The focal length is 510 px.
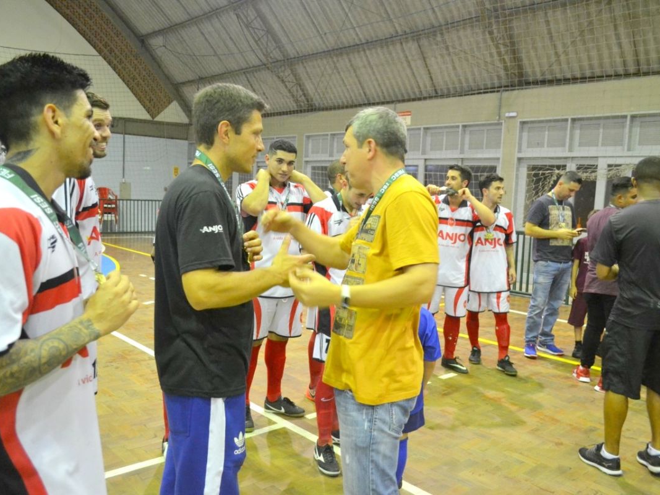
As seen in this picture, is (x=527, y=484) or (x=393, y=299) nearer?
(x=393, y=299)

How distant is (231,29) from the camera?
15753 millimetres

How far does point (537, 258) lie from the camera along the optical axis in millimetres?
6065

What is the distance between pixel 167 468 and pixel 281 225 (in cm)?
116

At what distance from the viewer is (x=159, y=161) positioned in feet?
65.3

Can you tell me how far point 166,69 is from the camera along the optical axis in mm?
19037

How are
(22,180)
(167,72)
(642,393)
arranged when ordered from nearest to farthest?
(22,180)
(642,393)
(167,72)

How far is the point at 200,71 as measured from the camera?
18.0 metres

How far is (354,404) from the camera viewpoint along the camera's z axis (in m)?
2.00

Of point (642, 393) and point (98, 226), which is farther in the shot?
point (642, 393)

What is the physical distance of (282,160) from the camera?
412 cm

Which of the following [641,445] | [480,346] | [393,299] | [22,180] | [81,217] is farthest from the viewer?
[480,346]

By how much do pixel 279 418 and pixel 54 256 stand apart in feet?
10.4

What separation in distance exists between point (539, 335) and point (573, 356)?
1.41 feet

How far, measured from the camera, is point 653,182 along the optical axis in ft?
11.0

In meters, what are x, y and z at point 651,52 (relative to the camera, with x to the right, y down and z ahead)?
(5.76, -3.50, 9.26)

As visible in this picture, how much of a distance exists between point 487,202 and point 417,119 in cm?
817

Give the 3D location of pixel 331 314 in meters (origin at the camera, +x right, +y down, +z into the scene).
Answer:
(0.01, 0.42, 3.24)

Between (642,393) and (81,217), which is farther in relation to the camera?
(642,393)

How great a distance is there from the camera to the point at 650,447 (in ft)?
11.5

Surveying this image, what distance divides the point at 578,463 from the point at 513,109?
9.24 meters

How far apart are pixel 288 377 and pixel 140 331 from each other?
8.14 ft

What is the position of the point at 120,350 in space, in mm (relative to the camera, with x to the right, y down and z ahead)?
(-2334, 1150, 5732)
